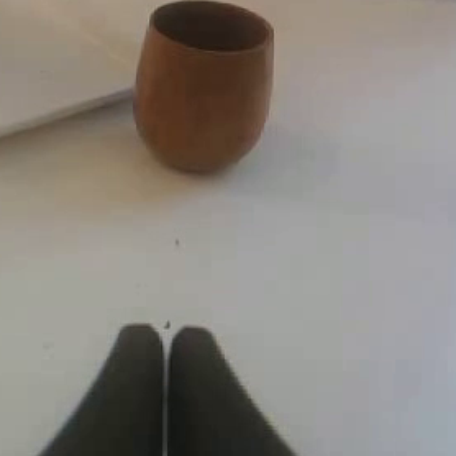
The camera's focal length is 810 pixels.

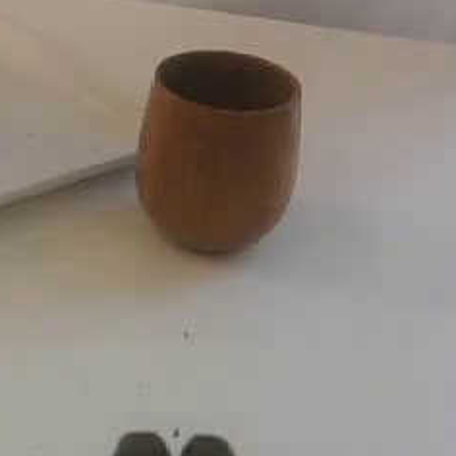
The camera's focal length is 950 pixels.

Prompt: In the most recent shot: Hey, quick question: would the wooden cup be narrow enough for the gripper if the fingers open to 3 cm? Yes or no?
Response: No.

